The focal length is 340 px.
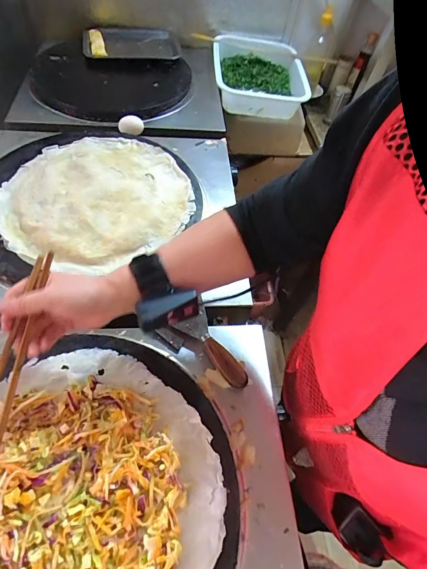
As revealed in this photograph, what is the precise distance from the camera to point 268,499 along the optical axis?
408mm

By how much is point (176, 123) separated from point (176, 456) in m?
0.711

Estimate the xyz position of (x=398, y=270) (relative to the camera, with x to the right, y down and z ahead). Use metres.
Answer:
(0.133, -0.010, 0.242)

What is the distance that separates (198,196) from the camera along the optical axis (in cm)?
65.4

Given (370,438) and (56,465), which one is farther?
(56,465)

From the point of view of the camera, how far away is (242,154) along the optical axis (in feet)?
3.223

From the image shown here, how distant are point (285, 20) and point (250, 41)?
11.0 centimetres

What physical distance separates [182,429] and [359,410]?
209 mm

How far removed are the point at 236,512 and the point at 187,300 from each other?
23.9 cm

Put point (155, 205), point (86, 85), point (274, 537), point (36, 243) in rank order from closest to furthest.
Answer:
point (274, 537) → point (36, 243) → point (155, 205) → point (86, 85)

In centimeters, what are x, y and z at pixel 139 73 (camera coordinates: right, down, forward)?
(-18.7, -53.5, 85.3)

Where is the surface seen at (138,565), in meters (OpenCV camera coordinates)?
(-0.073, 0.272, 0.326)

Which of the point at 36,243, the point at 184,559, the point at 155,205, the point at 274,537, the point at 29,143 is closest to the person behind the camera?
the point at 184,559

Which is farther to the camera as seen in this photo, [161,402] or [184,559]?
[161,402]

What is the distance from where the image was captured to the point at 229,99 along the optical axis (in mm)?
860

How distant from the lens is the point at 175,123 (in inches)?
31.40

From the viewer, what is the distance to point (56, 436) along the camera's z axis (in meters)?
0.384

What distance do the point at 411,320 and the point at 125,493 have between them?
32.8cm

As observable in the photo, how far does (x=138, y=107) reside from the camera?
79.3 cm

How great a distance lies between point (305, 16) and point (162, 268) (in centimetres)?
97.5

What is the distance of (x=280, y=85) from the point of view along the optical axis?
3.263 ft

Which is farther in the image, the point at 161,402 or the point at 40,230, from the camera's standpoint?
the point at 40,230

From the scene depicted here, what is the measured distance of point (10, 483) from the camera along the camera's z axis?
13.57 inches
